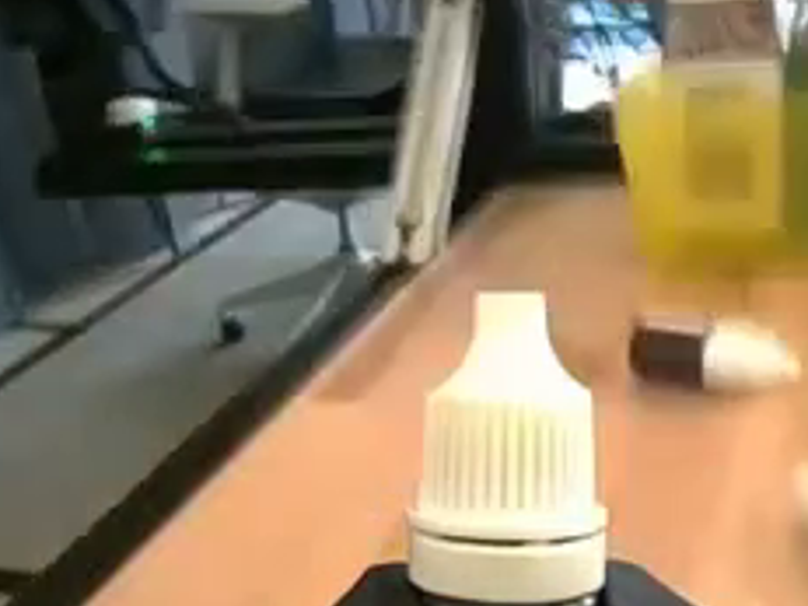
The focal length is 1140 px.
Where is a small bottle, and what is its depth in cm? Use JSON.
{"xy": [505, 523], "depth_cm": 9.2}
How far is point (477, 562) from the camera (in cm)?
9.3
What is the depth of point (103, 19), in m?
0.596
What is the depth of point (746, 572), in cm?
25.2
